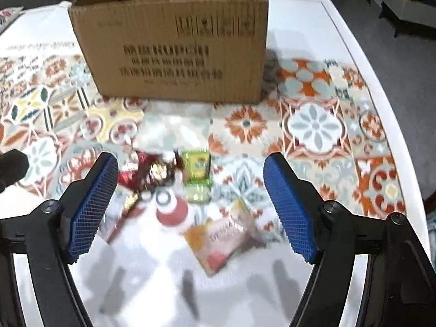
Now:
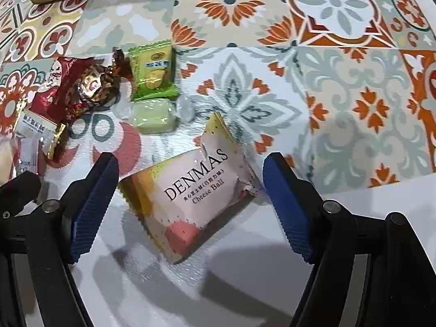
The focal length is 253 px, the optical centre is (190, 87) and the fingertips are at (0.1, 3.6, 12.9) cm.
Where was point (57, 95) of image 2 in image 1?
[135, 175]
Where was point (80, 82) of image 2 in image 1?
[152, 169]
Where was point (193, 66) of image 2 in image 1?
[221, 167]
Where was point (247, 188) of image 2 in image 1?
[251, 235]
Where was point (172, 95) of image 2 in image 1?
[209, 184]
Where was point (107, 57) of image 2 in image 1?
[167, 155]
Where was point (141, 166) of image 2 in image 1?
[188, 221]
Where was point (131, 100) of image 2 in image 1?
[182, 183]
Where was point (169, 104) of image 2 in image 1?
[207, 188]
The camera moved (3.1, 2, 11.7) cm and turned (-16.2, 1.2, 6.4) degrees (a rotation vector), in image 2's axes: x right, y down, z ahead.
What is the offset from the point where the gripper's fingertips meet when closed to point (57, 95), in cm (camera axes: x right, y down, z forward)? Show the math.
In image 1: (135, 175)
Lens distortion: too large to triangulate
Depth by eye ≈ 15.3 cm
Right of the camera ≈ -8.9 cm
Down from the camera ≈ 0.5 cm
Offset = (right, down, depth) − fingertips = (-8.9, 0.5, 15.3) − (0.1, 3.6, 12.9) = (-9.0, -3.1, 2.4) cm
Between the fingers? no
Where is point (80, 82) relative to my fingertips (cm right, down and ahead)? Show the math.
In image 1: (152, 169)
Lens distortion: small
Corrected for the turn = (152, 169) rotated by (16.2, -1.2, -6.4) degrees = (154, 99)
Disparity in x = 154 − 80 = 74 px
Pixels from centre = 154 − 190 = -36 px
Depth = (focal length × move right − pixels from centre × move ahead) ÷ disparity = (253 × 3.1 − (-36) × 11.7) ÷ 74 = (784.3 − (-421.2)) ÷ 74 = 1205.5 ÷ 74 = 16.3 cm
Right of the camera ≈ -7.5 cm
Down from the camera ≈ -0.4 cm
Offset = (right, down, depth) − fingertips = (-7.5, -0.4, 16.3) − (0.1, 3.6, 12.9) = (-7.6, -4.0, 3.4) cm
Between the fingers? no
